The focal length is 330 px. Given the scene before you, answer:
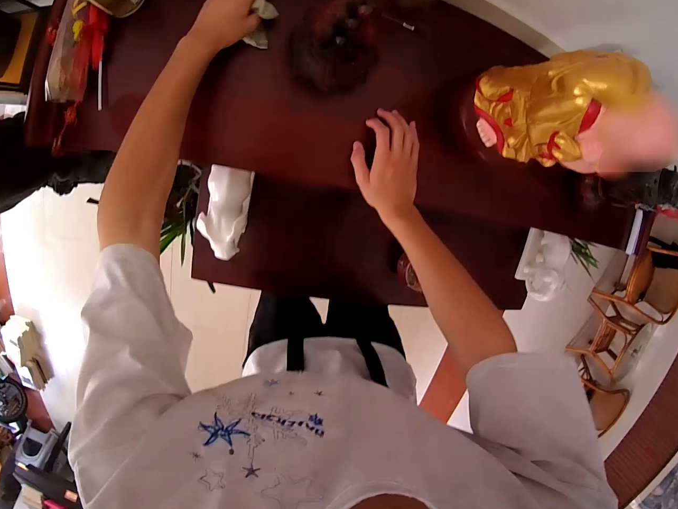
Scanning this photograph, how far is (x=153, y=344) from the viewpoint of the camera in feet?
0.747

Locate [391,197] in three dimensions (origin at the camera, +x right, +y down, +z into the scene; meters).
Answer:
(0.081, -0.086, 0.488)

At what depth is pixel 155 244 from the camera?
11.69 inches

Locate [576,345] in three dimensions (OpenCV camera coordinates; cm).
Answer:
(215.8, 89.6, 230.7)

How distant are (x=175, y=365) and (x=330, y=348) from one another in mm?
414

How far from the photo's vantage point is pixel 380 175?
1.588 feet

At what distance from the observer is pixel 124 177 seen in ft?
0.916

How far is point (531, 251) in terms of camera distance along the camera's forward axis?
3.144ft

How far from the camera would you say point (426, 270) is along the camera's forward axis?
1.468ft

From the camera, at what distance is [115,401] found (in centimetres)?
17.3

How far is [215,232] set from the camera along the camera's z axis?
579 millimetres

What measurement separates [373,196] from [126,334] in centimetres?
39.3

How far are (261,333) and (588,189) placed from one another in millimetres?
833

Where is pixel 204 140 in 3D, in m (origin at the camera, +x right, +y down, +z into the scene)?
(-0.254, -0.212, 0.550)

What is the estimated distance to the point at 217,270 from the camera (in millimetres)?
806
